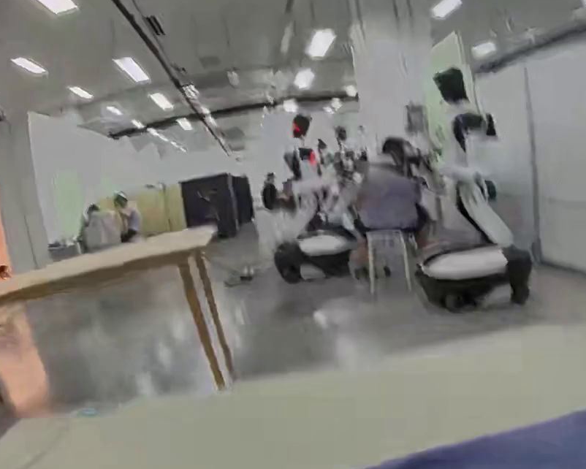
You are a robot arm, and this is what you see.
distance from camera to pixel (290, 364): 209.0 cm.
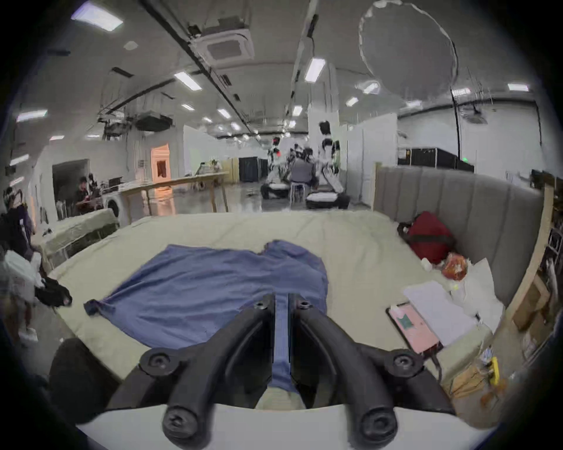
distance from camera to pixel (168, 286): 38.8 cm.
